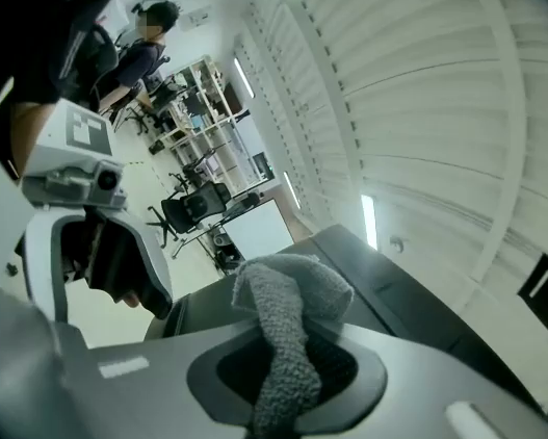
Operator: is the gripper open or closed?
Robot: can't tell from this view
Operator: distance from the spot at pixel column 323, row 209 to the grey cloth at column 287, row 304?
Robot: 13.0 feet.
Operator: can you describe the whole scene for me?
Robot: the view is tilted and wide, with a crumpled grey cloth in the foreground near grey and black equipment. on the left there's another device with what looks like a camera lens, and someone in dark clothes sits beyond it. further back are office chairs, shelves and a white board, under a pale ribbed ceiling with long bright lights.
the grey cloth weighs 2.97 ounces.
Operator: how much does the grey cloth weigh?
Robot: 2.97 ounces
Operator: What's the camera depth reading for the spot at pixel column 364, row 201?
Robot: 4.9 feet.
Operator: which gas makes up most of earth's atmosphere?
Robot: nitrogen
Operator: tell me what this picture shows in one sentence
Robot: a tilted wide-angle view of an indoor workspace, with a grey cloth up close and chairs, shelves and a seated person in the background.
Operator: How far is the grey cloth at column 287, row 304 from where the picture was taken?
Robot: 0.3 feet.
